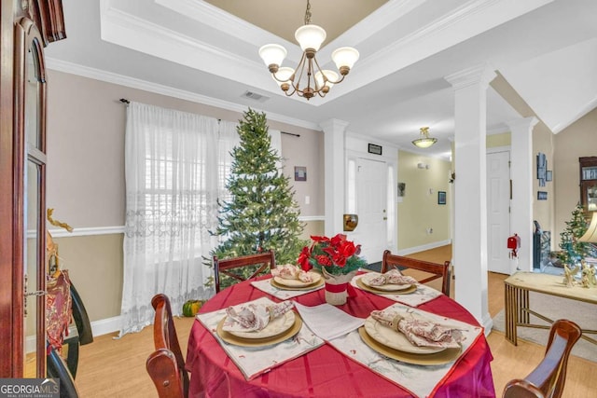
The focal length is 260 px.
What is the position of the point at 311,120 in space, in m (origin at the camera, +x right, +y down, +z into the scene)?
(0.19, -1.16, 3.90)

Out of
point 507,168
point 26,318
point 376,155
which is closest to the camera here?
point 26,318

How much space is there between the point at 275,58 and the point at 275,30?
0.77 meters

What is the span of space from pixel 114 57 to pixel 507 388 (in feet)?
9.71

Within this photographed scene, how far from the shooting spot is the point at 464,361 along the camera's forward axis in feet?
2.57

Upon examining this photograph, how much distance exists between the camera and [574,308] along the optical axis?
9.76ft

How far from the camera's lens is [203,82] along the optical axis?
104 inches

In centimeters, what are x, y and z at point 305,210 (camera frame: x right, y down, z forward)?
(10, 17, 395)

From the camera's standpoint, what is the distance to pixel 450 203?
7.31m

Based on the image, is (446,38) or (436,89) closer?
(446,38)

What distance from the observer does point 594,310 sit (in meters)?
2.91

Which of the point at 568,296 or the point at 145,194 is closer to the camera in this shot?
the point at 568,296

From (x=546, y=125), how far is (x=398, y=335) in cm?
615

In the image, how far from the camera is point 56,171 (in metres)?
2.22

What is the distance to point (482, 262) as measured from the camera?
2312 mm

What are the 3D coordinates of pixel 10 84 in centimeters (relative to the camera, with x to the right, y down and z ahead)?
(-65, -26, 59)

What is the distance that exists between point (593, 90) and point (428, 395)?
6364mm

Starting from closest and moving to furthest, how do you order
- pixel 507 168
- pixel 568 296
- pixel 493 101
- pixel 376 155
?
pixel 568 296 < pixel 493 101 < pixel 507 168 < pixel 376 155

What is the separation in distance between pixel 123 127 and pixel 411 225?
5693 millimetres

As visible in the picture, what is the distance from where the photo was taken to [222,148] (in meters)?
3.07

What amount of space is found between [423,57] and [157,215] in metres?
2.81

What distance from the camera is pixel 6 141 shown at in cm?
58

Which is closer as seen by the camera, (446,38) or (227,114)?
(446,38)
